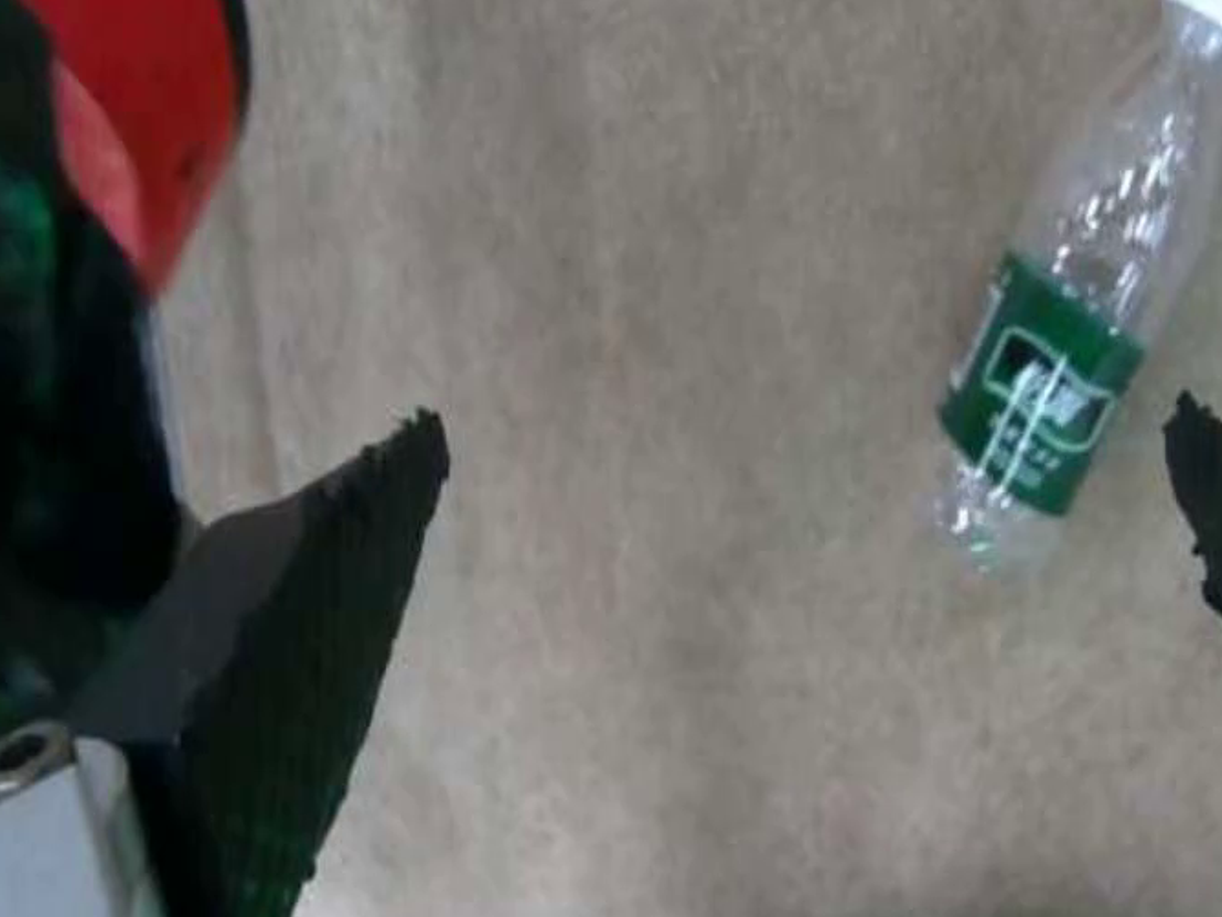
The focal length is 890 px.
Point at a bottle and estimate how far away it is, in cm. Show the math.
Pixel: (1094, 271)
Endpoints: (1027, 214), (1180, 290)
Span in pixels = sqrt((1180 - 1027)^2 + (290 - 214)^2) = 171 px
Physical span ≈ 6.0 cm
Distance from the camera = focal length * physical span / span in pixels = 890 * 6.0 / 171 = 31.2 cm
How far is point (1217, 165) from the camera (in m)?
0.315
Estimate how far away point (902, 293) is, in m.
0.395
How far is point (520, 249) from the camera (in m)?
0.486
